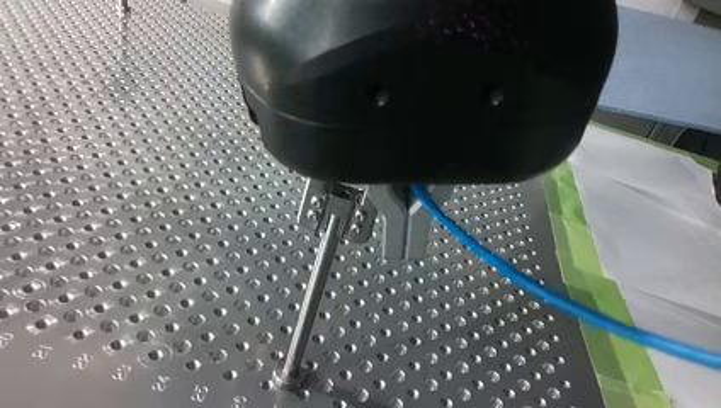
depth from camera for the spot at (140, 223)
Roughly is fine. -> Approx. 35cm
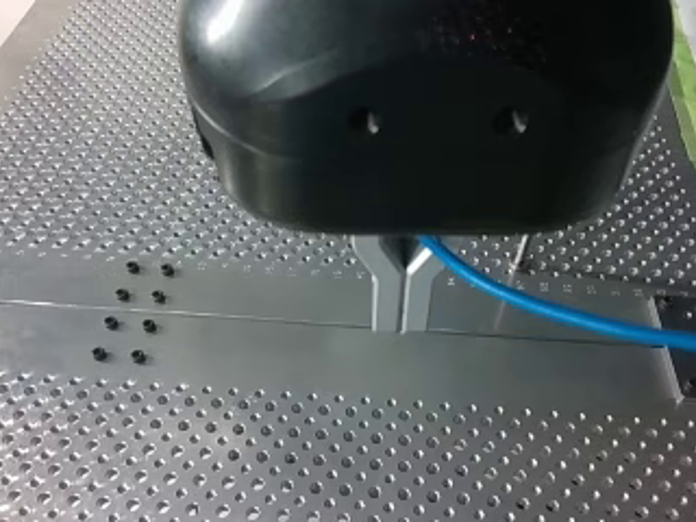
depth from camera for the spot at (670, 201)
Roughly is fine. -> Approx. 65cm
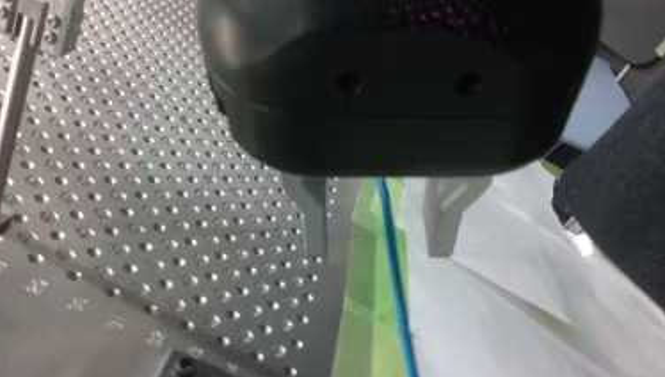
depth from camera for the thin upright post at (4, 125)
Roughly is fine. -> Approx. 24cm
